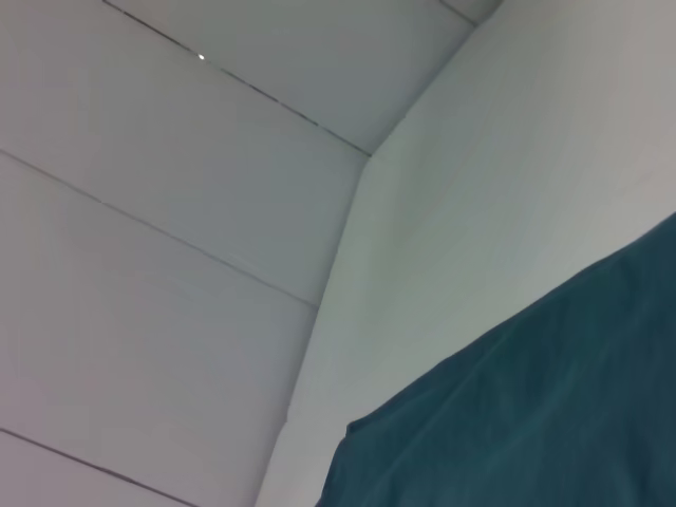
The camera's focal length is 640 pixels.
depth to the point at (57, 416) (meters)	0.89
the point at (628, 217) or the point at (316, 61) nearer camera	point at (628, 217)
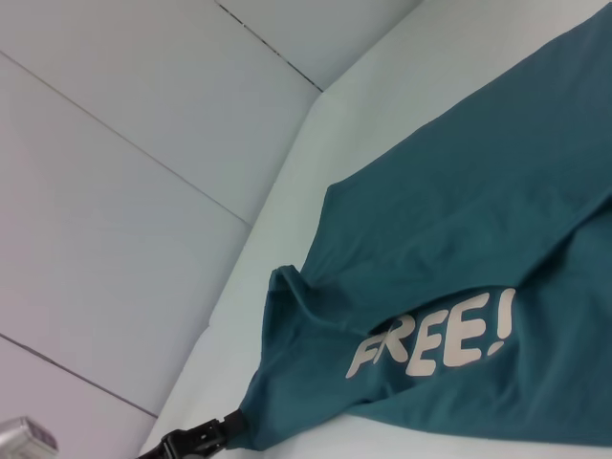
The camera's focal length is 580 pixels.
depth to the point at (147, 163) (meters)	1.01
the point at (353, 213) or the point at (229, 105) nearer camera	point at (353, 213)
